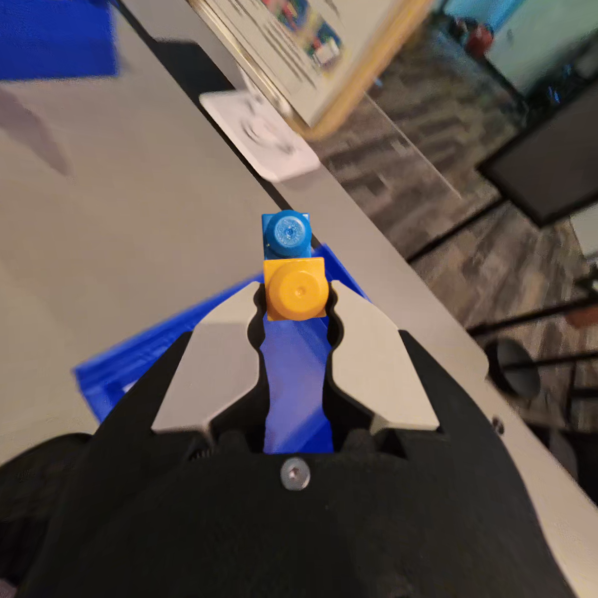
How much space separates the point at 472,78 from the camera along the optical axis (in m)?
4.180

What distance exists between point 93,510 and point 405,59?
4736 mm

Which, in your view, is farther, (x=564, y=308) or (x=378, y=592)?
(x=564, y=308)

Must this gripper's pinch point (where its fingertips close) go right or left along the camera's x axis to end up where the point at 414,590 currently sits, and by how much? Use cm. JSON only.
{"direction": "right", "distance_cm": 1.9}

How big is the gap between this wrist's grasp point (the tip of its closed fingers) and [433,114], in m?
3.811

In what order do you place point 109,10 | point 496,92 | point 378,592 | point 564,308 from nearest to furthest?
point 378,592, point 109,10, point 564,308, point 496,92

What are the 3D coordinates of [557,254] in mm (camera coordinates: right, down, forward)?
(2753, -472, 2670)

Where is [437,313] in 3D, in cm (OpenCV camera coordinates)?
(28.4, 3.0, 51.6)

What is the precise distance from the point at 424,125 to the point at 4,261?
3.449 metres

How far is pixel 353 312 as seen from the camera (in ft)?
0.342

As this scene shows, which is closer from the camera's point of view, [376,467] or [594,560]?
[376,467]

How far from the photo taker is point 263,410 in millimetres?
76

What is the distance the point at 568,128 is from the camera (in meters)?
0.513

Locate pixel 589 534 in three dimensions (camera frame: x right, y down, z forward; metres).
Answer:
(0.554, 0.449, 0.478)

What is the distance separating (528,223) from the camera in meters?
2.708

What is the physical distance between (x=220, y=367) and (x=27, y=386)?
0.304 meters

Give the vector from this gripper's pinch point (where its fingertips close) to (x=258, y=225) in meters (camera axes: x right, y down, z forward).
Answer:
(-0.068, -0.120, 0.285)

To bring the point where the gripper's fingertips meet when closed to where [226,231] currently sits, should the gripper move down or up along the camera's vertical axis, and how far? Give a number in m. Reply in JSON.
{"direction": "up", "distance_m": 0.101}

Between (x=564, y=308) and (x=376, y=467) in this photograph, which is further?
(x=564, y=308)

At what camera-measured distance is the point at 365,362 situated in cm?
8.1

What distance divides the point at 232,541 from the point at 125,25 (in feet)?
2.610

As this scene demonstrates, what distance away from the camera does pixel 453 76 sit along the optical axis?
12.576 ft

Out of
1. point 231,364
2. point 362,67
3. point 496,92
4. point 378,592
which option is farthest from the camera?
point 496,92

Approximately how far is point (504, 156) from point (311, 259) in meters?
0.750

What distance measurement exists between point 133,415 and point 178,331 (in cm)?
19.2

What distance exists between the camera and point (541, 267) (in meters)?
2.402

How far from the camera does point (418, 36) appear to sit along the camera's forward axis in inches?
154.37
